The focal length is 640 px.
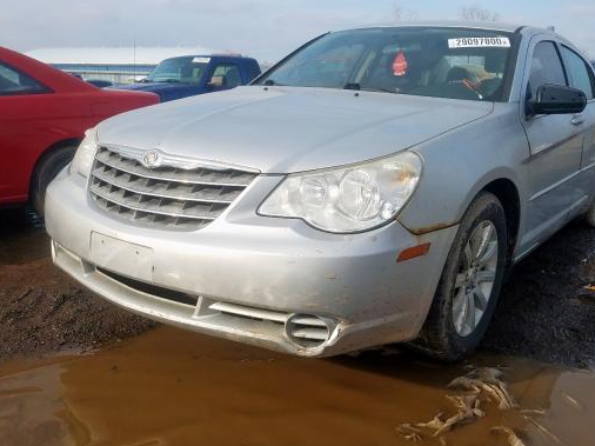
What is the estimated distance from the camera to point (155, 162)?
2566mm

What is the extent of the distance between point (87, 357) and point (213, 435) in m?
0.92

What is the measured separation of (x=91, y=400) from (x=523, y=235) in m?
2.25

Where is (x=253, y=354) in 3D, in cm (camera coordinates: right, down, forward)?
(-20, 59, 292)

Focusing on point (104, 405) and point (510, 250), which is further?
point (510, 250)

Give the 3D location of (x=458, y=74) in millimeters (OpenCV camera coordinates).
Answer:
(888, -820, 3496)

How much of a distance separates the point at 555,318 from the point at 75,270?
8.01ft

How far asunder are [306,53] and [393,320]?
250 centimetres

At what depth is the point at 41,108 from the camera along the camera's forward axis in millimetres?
4643

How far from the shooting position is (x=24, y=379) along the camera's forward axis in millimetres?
2707

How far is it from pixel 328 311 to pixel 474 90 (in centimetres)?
174

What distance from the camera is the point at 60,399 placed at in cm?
255

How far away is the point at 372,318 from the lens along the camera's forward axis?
230cm

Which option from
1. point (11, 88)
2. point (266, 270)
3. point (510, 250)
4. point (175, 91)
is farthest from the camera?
point (175, 91)

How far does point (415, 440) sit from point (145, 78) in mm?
9327

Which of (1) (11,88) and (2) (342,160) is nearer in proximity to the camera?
(2) (342,160)

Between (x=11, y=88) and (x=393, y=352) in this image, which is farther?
(x=11, y=88)

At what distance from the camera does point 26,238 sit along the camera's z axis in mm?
4771

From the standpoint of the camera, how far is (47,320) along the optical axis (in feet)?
10.8

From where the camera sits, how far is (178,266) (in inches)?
91.4

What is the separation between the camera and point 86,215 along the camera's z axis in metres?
2.70

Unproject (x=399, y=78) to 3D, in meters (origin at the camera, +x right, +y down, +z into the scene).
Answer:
(0.58, -0.83, 3.63)

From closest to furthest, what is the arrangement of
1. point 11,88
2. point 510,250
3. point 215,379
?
point 215,379, point 510,250, point 11,88
